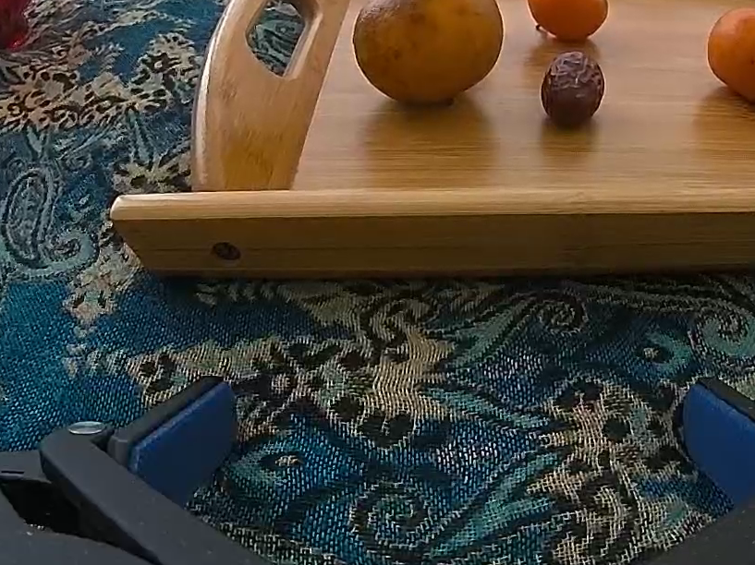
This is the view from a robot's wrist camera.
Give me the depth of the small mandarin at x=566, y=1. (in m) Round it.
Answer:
0.27 meters
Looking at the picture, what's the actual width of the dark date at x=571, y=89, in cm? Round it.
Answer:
2 centimeters
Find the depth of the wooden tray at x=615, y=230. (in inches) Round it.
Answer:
7 inches
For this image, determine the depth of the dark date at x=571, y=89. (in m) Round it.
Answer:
0.22 meters
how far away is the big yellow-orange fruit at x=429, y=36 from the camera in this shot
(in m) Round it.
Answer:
0.21 meters
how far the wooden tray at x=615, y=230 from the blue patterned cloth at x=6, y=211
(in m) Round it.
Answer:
0.20 meters
